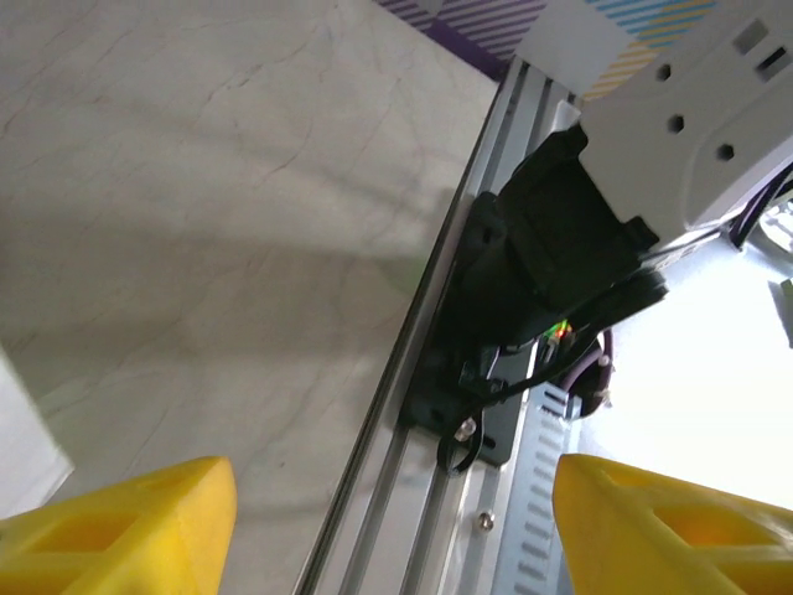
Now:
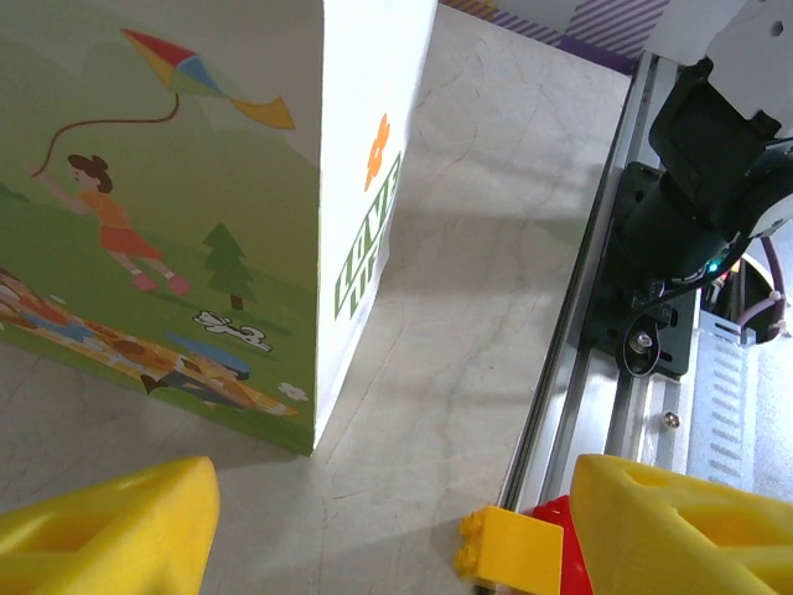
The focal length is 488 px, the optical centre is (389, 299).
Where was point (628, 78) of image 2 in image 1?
[495, 85]
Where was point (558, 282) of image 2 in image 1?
[383, 340]
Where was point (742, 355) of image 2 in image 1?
[566, 431]
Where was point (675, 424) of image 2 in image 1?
[488, 527]
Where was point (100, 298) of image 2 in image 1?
out of view
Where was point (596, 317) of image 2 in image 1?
[419, 392]
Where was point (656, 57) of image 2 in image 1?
[526, 65]
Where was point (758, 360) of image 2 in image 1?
[580, 436]
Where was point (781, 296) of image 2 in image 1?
[609, 361]
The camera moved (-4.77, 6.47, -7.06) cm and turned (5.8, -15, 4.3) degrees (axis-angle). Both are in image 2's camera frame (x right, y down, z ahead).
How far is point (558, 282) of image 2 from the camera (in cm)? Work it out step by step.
Same point in image 1: (383, 340)
Lens distortion: small
Corrected for the turn = (383, 340) rotated by (-5.8, 15, -4.3) degrees = (519, 388)
Disparity in y = 388 - 282 = 106 px
Pixels from centre = 388 - 299 = 89 px
Depth = (focal length * move down - pixels from centre * move ahead) / disparity = (488 * 6.47 - 89 * (-7.06)) / 106 = (3157.36 - (-628.34)) / 106 = 3785.7 / 106 = 35.7 cm
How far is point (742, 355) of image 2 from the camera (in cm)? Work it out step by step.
Same point in image 1: (566, 431)
Lens distortion: small
Corrected for the turn = (566, 431) rotated by (-5.8, 15, -4.3) degrees = (754, 489)
Disparity in y = 489 - 355 = 134 px
Pixels from centre = 489 - 299 = 190 px
Depth = (focal length * move down - pixels from centre * move ahead) / disparity = (488 * 6.47 - 190 * (-7.06)) / 134 = (3157.36 - (-1341.4)) / 134 = 4498.76 / 134 = 33.6 cm
